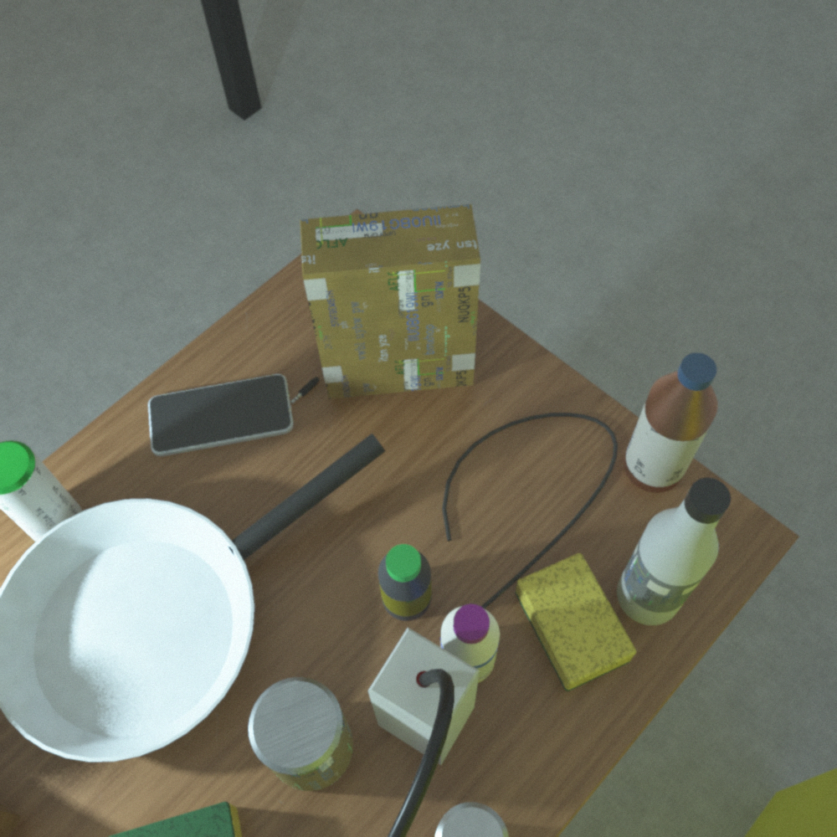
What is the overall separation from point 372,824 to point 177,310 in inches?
53.08

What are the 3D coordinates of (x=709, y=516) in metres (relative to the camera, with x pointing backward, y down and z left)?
(-0.683, 0.072, -0.212)

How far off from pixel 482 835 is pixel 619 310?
4.567 feet

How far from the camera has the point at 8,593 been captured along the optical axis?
2.830 feet

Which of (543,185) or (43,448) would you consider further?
(543,185)

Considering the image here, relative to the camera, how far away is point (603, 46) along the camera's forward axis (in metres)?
2.282

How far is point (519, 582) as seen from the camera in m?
0.863

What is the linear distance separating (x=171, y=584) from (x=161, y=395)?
21.1 cm

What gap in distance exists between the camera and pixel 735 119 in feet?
7.078

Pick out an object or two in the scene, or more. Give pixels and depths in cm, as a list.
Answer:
- box [393, 299]: 85.3 cm
- can [32, 491]: 83.0 cm

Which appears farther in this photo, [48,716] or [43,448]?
[43,448]

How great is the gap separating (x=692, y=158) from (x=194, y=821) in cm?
180.5

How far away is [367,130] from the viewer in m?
2.164

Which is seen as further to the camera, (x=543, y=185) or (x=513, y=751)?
(x=543, y=185)

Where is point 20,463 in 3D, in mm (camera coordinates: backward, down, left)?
(-820, 39, 349)

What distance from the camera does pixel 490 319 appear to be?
104.4 cm

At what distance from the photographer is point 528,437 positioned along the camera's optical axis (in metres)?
0.973

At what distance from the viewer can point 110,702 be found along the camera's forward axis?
0.848 metres
